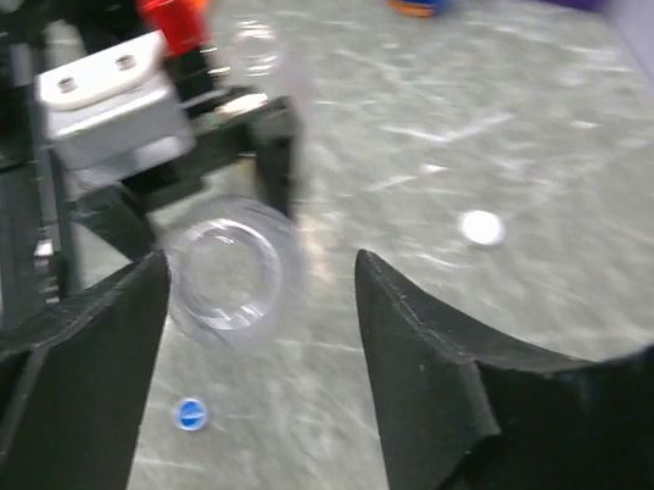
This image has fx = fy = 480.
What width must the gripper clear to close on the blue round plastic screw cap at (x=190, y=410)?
Roughly 3.0 cm.
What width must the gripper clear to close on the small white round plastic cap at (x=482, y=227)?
Roughly 4.7 cm.
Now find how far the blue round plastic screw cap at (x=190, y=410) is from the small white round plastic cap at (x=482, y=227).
About 36.3 cm.
